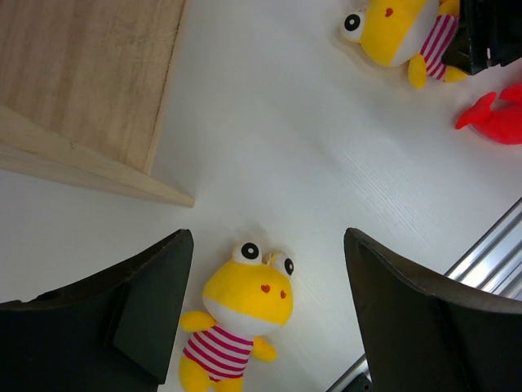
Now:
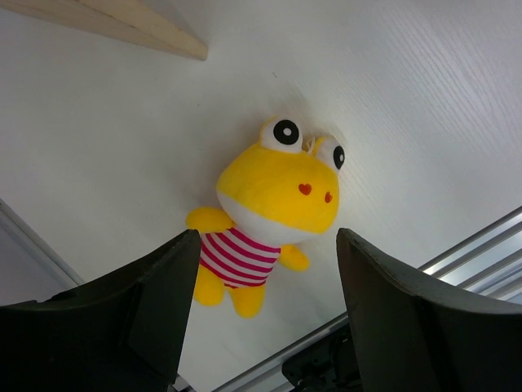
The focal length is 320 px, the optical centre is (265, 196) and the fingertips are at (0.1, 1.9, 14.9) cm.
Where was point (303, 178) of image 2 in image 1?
[263, 281]
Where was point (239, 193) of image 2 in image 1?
[219, 295]
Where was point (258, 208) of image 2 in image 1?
[233, 305]
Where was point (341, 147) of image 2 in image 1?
[290, 259]
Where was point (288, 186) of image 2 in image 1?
[253, 287]
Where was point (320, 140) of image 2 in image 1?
[274, 255]
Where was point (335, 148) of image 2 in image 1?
[285, 259]
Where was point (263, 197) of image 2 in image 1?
[236, 296]
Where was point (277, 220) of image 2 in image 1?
[248, 314]
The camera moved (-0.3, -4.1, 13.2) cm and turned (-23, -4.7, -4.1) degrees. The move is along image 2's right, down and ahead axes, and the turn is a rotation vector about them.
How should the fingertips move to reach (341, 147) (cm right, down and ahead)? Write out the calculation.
Same point in image 1: (290, 259)
Lens distortion: small
Without the rotation = (290, 259) rotated by (23, 4.7, 4.1) degrees = (317, 131)
Disparity in x = 317 − 341 = -24 px
Pixels from centre = 317 − 265 = 52 px
Depth = (focal length × move right − pixels from centre × move ahead) / disparity = (320 × (-0.3) − 52 × 13.2) / (-24) = (-96 − 686.4) / (-24) = -782.4 / (-24) = 32.6 cm
Right of the camera = (x − centre x) × depth / focal length = (341 − 265) × 32.6 / 320 = 7.7 cm
Down from the camera = (y − centre y) × depth / focal length = (147 − 196) × 32.6 / 320 = -5.0 cm
Offset = (right, down, depth) − fingertips = (7.7, -5.0, 32.6) − (0.1, 1.9, 14.9) = (7.6, -6.9, 17.7) cm
Would closing now pinch that exact spot? no
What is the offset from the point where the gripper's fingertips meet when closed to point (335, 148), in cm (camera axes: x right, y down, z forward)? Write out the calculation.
Same point in image 1: (285, 259)
Lens distortion: small
Without the rotation = (285, 259) rotated by (23, 4.7, 4.1) degrees = (312, 131)
Disparity in x = 312 − 335 = -23 px
Pixels from centre = 312 − 265 = 47 px
Depth = (focal length × move right − pixels from centre × move ahead) / disparity = (320 × (-0.3) − 47 × 13.2) / (-23) = (-96 − 620.4) / (-23) = -716.4 / (-23) = 31.1 cm
Right of the camera = (x − centre x) × depth / focal length = (335 − 265) × 31.1 / 320 = 6.8 cm
Down from the camera = (y − centre y) × depth / focal length = (148 − 196) × 31.1 / 320 = -4.7 cm
Offset = (right, down, depth) − fingertips = (6.8, -4.7, 31.1) − (0.1, 1.9, 14.9) = (6.7, -6.6, 16.2) cm
Would closing now pinch that exact spot? no
